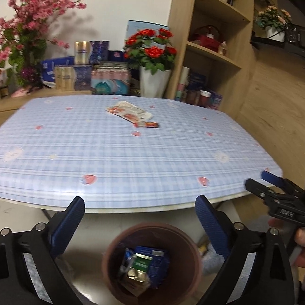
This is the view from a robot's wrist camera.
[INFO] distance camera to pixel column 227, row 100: 0.864 m.
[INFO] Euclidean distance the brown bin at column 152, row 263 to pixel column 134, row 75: 1.003 m.
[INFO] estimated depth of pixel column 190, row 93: 0.837 m.
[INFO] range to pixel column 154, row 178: 0.303 m.
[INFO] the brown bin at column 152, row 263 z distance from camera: 0.384 m.
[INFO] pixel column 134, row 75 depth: 0.849 m.
